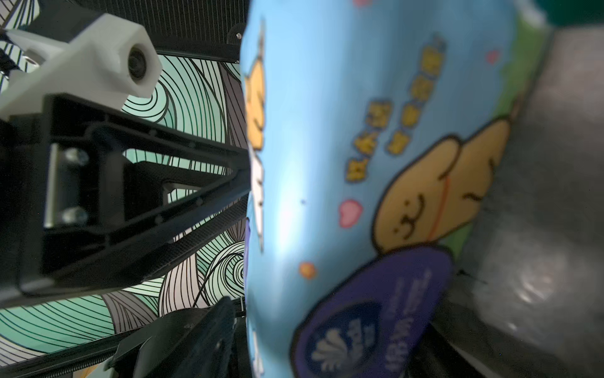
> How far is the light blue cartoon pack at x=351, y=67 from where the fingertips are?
0.090 metres
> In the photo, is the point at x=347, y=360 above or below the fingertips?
below
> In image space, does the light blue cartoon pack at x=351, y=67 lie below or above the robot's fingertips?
above
